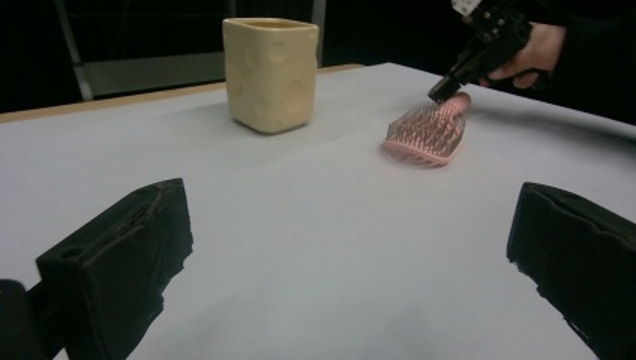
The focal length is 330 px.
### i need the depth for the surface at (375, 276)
20 centimeters

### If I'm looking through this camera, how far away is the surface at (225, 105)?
44 centimeters

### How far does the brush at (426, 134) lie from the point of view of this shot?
33 centimeters

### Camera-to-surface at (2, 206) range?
23 centimeters

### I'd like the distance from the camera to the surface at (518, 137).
42 centimeters

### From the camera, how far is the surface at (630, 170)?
36 centimeters

